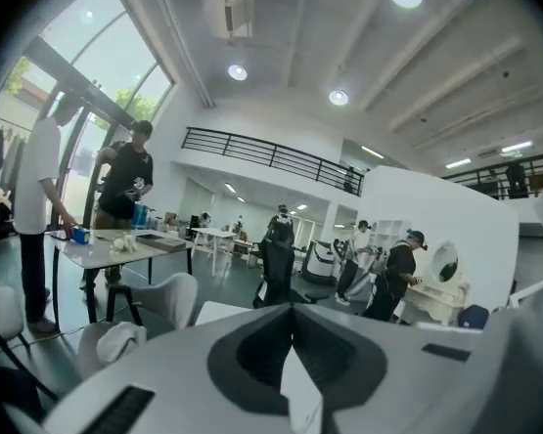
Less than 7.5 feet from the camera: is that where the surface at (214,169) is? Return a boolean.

false

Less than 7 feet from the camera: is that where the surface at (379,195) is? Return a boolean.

false

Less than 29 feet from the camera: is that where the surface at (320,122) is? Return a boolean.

true

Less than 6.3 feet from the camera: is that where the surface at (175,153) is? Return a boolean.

false

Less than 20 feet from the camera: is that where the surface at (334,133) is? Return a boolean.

true

